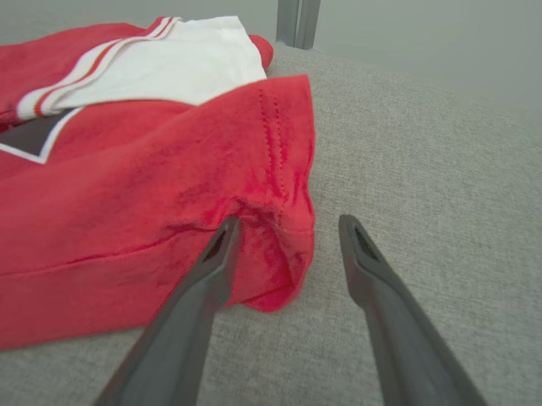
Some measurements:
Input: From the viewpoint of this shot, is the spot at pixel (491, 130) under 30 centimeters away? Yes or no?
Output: Yes
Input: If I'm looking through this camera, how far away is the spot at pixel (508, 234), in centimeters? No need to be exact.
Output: Approx. 15 centimeters
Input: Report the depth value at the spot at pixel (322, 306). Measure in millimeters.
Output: Approx. 121 millimeters
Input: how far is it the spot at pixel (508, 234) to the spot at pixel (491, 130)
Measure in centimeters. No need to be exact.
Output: Approx. 11 centimeters
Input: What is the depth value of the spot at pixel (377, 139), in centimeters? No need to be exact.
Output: Approx. 19 centimeters
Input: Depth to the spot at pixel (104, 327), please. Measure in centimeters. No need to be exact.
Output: Approx. 11 centimeters
